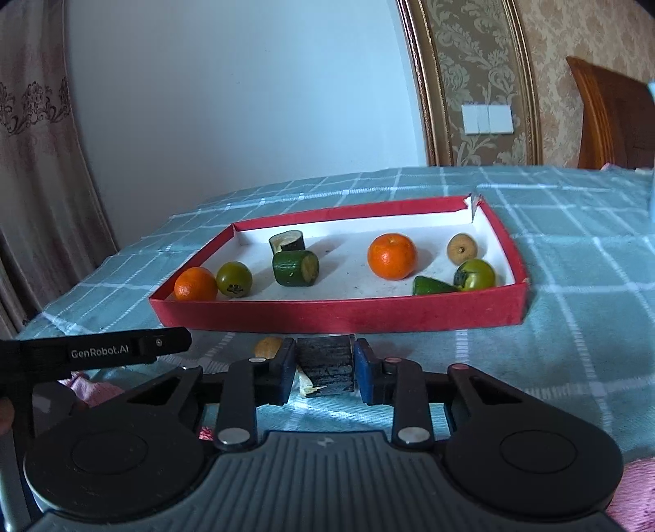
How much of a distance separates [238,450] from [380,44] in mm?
1011

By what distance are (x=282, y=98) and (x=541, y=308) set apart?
2.966ft

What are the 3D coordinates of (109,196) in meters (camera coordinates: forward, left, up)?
(0.981, 0.866, 0.308)

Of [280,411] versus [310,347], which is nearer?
[310,347]

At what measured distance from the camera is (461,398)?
0.233 ft

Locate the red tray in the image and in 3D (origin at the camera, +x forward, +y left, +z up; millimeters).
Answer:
(340, 315), at (203, -10, -28)

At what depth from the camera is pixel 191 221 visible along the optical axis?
24.70 inches

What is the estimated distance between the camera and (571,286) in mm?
197

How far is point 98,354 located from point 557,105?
4.159 ft

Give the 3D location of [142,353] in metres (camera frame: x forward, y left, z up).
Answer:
(0.157, 0.110, -0.048)

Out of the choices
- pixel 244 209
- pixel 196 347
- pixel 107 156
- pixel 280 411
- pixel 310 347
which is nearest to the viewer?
pixel 310 347

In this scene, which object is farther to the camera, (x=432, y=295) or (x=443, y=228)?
(x=443, y=228)

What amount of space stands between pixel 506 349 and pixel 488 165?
0.83 metres

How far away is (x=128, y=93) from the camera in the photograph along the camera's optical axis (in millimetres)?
800

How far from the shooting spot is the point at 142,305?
322 mm

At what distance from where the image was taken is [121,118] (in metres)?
0.84

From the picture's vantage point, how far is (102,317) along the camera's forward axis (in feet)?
1.03

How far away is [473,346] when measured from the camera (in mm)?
178

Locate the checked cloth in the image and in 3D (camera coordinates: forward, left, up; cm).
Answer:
(573, 348), at (14.7, -16.3, -4.9)
